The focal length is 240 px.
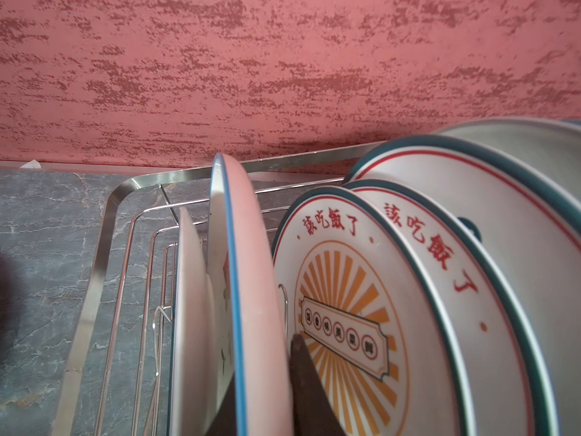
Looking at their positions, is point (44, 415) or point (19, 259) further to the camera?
point (19, 259)

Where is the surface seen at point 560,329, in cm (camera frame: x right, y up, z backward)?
(8.4, -3.3, -8.5)

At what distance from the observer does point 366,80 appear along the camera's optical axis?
0.255 metres

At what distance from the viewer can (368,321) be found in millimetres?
138

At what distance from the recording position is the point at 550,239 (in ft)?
0.286

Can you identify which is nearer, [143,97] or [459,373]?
[459,373]

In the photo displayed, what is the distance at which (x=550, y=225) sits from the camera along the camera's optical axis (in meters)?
0.087

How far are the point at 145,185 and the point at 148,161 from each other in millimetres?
197

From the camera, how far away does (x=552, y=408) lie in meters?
0.085

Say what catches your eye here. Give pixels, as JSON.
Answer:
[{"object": "blue-rimmed plate", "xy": [247, 263]}]

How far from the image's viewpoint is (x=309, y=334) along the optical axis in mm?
190

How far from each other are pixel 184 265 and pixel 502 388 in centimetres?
12.4

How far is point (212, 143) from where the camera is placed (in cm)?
32.9

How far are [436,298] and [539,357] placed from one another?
0.033 m

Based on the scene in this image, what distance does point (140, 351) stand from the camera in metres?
0.231

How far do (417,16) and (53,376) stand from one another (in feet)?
1.470

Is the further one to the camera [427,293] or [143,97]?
[143,97]

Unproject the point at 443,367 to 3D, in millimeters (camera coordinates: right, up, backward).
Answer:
(54, -50, -93)
